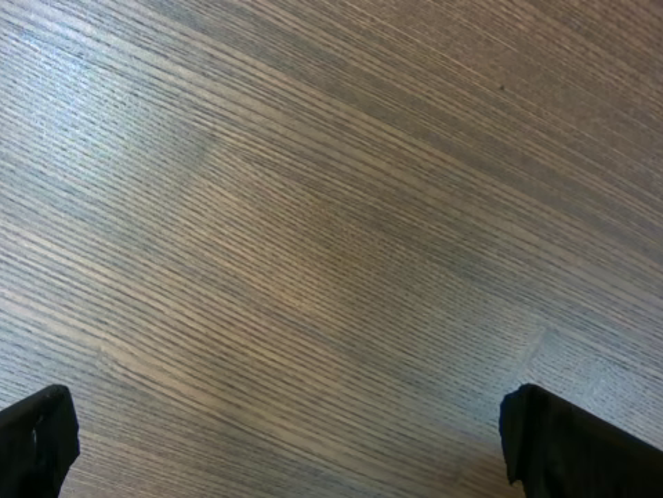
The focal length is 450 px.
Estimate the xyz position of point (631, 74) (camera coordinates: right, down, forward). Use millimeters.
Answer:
(126, -74, 197)

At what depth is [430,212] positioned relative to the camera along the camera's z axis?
187 mm

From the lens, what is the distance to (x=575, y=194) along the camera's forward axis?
0.199 metres

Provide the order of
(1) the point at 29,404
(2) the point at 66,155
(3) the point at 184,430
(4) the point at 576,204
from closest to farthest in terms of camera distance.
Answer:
1. (1) the point at 29,404
2. (2) the point at 66,155
3. (3) the point at 184,430
4. (4) the point at 576,204

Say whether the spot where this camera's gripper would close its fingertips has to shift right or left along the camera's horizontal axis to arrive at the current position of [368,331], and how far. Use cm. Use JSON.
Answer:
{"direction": "right", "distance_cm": 2.3}

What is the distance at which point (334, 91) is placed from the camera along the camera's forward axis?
0.571ft

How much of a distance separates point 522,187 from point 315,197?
0.289 ft

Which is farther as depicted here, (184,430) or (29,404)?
(184,430)

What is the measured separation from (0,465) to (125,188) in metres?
0.113

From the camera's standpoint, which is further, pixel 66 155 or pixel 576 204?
pixel 576 204

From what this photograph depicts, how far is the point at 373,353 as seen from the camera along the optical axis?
0.623 ft

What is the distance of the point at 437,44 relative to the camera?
0.589ft

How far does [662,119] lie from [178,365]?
229 millimetres

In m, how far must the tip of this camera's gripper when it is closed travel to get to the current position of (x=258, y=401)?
0.095

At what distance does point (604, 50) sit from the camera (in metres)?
0.193

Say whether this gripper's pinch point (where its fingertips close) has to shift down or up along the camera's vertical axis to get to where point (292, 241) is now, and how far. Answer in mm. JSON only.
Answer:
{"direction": "up", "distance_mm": 37}

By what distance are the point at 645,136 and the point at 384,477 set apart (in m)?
0.186

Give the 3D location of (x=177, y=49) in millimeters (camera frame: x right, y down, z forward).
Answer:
(-57, -73, 160)

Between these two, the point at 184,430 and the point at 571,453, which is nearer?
the point at 571,453

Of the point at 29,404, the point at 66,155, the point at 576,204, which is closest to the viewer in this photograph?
the point at 29,404

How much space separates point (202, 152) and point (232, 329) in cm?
7.0

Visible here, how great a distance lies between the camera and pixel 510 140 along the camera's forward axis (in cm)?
19.0

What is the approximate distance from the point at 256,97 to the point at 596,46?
5.60 inches

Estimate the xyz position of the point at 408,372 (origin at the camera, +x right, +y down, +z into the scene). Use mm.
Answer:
(32, 53, 194)

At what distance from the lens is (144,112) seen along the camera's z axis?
0.161m

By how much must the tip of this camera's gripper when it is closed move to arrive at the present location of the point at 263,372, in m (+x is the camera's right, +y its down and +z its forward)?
(-0.020, 0.016, 0.087)

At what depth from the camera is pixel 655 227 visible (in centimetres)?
20.9
